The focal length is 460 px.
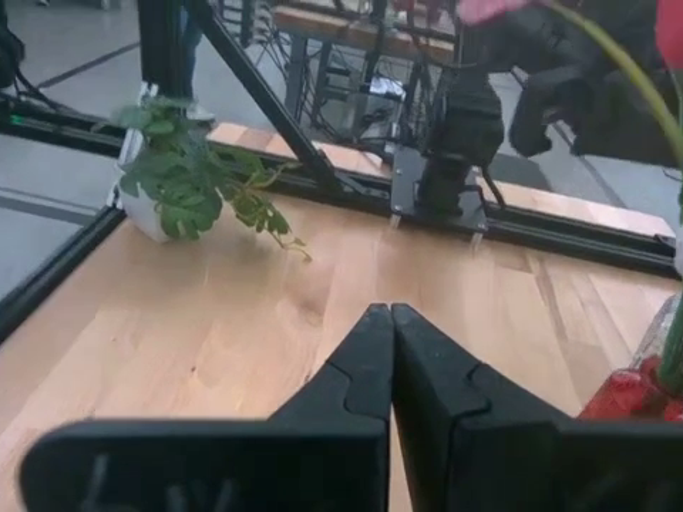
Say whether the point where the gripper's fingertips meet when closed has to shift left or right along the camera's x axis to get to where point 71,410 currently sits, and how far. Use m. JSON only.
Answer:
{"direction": "left", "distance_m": 0.196}

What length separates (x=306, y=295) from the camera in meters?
0.454

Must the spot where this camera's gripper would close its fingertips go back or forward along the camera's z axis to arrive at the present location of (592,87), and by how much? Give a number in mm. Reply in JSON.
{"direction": "forward", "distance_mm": 173}

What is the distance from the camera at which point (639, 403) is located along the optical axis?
0.259 m

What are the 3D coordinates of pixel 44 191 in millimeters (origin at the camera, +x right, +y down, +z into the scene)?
(-1202, -262, 1864)

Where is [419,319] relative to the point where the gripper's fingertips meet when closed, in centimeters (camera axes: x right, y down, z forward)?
(0.5, -0.5, -1.2)

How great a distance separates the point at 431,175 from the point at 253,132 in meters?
0.314

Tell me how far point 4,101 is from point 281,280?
0.463m

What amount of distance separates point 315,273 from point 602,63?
12.10 inches

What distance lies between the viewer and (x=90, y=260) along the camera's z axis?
0.442m

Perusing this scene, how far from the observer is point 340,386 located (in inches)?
2.66

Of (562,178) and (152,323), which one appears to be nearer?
(152,323)

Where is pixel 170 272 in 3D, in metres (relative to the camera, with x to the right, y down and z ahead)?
(-0.166, 0.016, 0.447)

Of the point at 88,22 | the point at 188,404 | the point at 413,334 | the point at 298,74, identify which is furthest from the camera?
the point at 88,22

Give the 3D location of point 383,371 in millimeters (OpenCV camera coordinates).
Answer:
(7, 18, 72)

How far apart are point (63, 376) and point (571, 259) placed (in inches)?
22.48

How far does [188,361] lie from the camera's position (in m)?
0.366

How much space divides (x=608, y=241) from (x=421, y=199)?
0.267 metres

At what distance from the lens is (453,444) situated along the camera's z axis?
0.063m

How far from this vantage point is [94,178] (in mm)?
2004

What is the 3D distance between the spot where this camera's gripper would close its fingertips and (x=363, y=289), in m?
0.369

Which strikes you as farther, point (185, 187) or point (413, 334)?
point (185, 187)

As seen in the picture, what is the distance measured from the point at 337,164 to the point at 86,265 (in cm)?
37.9

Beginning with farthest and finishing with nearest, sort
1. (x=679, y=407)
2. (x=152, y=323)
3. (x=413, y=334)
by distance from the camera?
(x=152, y=323)
(x=679, y=407)
(x=413, y=334)

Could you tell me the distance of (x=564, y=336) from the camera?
472 millimetres

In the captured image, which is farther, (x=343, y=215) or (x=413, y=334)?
(x=343, y=215)

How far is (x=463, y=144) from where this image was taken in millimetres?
534
